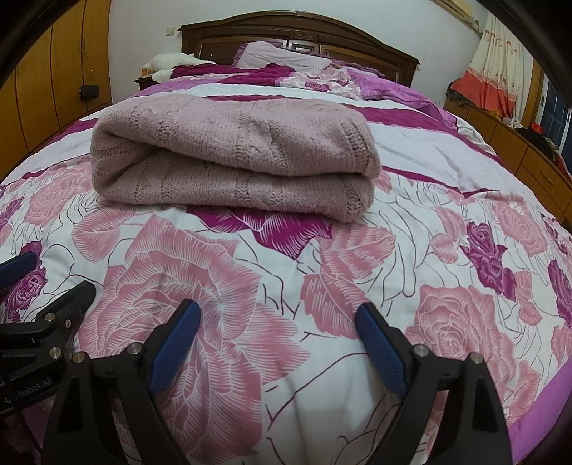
Is the distance from the camera to the rose-print bedspread at column 286, row 279 greater than the distance to the surface at column 313, row 181?
no
Is the distance from the camera to the surface at column 171, row 261 greater than the distance to the surface at column 169, row 165?
no
Is the distance from the camera to the surface at column 360, row 248 greater than the distance to the surface at column 269, row 73?
no
Is the distance from the camera to the surface at column 341, row 289 greater than the distance to the surface at column 459, row 248?
no
Tell me the distance between the surface at column 169, row 165 and the rose-print bedspread at column 286, row 279. Report lengths in m. Just the number.
0.121
What's the spatial distance between the surface at column 171, row 261 and the surface at column 459, row 248 (m)? Just the number.
0.210
What is the direct line distance between the surface at column 360, row 248 and the surface at column 313, row 181 (m)? Just the number.
0.052
